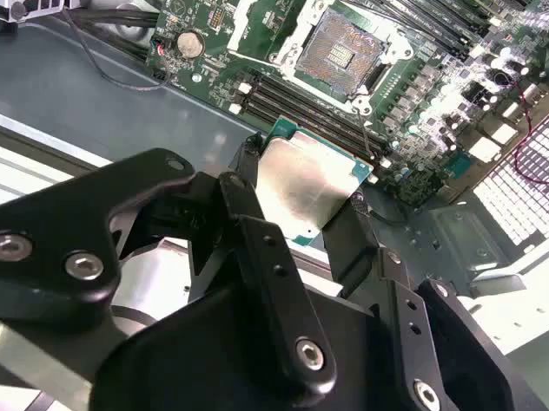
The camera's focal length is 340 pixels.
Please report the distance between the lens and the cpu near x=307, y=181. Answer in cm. 14.6
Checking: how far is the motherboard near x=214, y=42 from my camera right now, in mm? 281
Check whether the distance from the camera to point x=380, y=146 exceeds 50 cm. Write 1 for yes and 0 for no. 0
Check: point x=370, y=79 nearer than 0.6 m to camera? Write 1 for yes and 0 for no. 1
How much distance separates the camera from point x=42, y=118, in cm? 19.0
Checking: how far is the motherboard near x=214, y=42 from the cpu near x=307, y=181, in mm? 195
